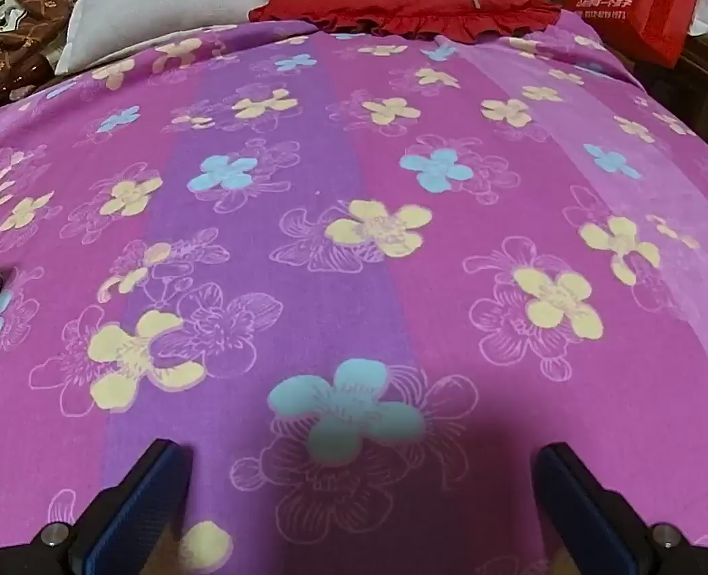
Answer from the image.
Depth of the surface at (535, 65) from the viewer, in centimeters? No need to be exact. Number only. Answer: 35
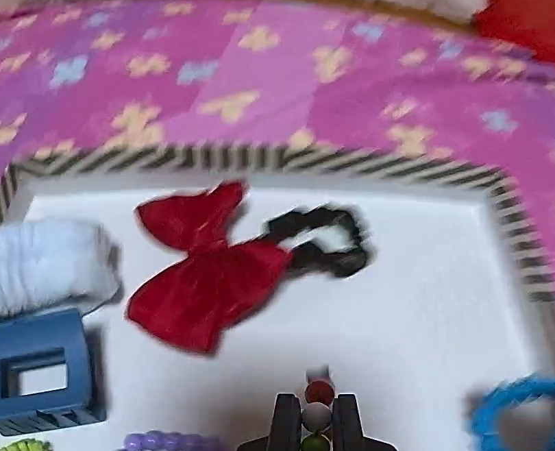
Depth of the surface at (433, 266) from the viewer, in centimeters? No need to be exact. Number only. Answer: 25
